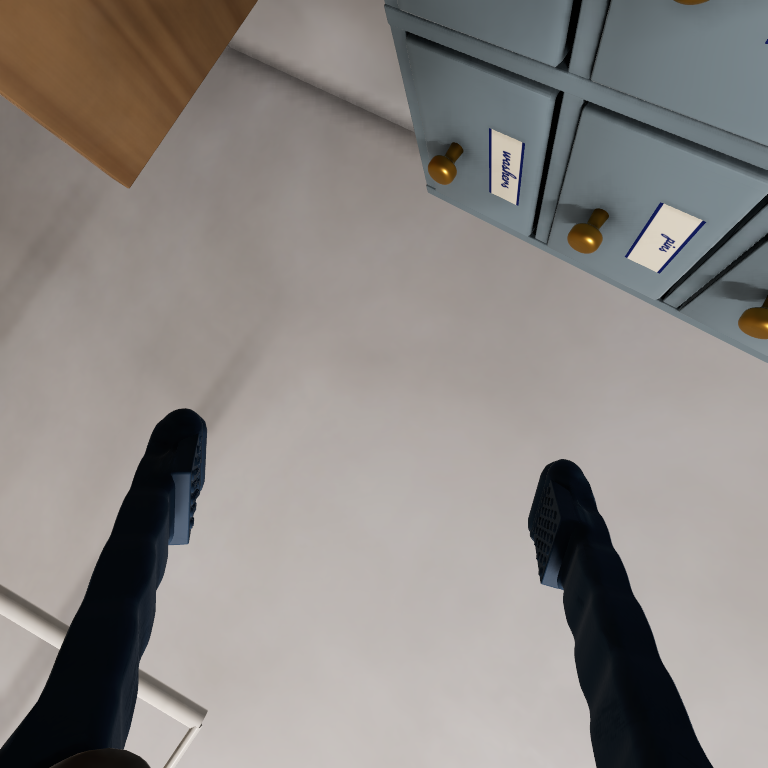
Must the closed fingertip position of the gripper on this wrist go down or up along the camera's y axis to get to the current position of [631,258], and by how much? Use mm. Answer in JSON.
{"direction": "up", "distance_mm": 109}

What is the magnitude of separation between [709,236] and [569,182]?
2.87 inches

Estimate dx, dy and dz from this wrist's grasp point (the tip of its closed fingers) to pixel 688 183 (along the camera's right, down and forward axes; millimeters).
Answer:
(136, -121, 22)

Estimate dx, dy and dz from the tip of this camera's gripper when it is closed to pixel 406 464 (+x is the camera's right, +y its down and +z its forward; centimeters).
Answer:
(3.2, 6.7, 38.5)

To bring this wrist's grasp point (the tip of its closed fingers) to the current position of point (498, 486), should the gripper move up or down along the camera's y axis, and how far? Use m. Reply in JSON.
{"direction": "down", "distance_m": 0.087}

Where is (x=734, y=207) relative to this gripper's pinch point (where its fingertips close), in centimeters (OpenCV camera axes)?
(15.4, -10.9, 1.9)

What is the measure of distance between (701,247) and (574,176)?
0.07m

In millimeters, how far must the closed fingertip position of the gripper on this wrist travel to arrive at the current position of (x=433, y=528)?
396

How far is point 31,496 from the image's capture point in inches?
26.80

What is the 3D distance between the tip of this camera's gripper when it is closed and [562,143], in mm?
186

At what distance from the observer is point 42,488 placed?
2.226ft

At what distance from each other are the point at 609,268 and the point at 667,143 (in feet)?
0.38

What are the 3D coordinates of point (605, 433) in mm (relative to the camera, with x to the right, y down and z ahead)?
(253, 57, 513)

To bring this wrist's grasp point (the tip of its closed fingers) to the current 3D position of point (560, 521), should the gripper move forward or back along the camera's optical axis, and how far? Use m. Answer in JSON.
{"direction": "back", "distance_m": 0.036}

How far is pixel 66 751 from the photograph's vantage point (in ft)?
0.20

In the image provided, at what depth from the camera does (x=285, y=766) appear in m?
0.53

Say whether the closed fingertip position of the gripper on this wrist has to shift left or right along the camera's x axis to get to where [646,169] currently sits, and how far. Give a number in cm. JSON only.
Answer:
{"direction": "right", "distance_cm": 12.2}

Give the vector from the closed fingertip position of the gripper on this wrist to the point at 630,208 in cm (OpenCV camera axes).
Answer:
(13.1, -12.4, 5.8)

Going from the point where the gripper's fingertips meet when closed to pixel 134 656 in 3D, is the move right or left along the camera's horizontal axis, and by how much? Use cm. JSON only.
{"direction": "left", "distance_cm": 4.1}

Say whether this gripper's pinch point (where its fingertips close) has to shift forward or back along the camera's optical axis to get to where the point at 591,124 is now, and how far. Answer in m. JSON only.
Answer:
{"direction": "forward", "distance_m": 0.025}
